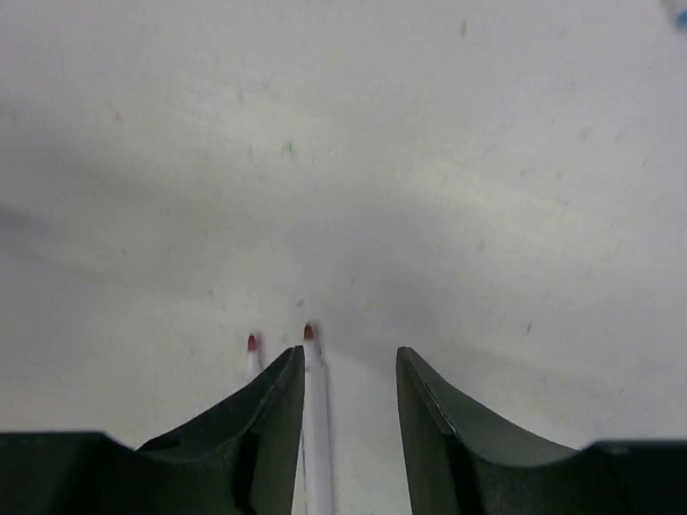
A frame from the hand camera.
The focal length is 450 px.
Input: From this vantage point, how far off is pixel [281, 276]?
Output: It's 21.3 cm away.
Input: From this vantage point, how far off is pixel [681, 397]?
Output: It's 18.8 cm away.
Input: From this vantage point, how far off is pixel [145, 287]?
Output: It's 22.5 cm away.
